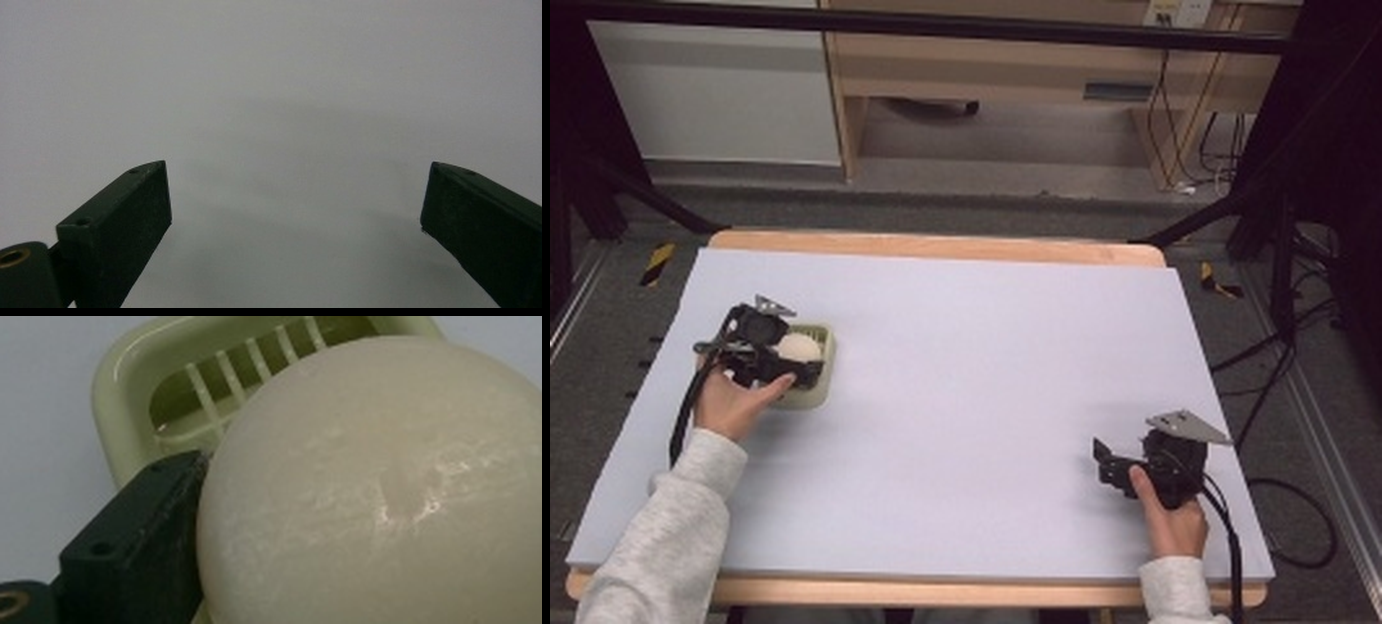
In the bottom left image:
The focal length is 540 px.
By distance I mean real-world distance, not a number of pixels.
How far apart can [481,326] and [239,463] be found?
0.115 meters

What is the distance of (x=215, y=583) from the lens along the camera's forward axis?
8.0 cm

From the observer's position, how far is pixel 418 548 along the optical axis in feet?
0.227

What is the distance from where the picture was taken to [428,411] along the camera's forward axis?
7.5cm

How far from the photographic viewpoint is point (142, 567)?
7.2 cm

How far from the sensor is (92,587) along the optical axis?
0.069 metres

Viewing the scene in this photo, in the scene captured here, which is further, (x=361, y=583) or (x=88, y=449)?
(x=88, y=449)

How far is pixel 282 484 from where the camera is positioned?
0.251 ft

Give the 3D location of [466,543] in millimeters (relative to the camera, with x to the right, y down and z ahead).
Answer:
(26, 10, 69)

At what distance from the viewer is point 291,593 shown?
2.87 inches

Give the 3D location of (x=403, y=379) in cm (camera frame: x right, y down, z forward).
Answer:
(2.0, -1.4, 7.9)

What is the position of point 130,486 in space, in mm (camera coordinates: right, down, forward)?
(-21, 2, 87)

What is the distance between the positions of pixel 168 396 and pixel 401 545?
0.095 metres

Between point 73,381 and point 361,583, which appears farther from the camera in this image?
point 73,381

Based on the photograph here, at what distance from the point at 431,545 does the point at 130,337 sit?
0.325ft

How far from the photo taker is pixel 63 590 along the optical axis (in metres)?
0.071

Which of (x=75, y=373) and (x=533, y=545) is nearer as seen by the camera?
(x=533, y=545)

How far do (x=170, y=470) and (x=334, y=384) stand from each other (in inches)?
1.19

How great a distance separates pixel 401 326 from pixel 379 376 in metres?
0.059

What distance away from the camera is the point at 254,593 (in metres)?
0.075
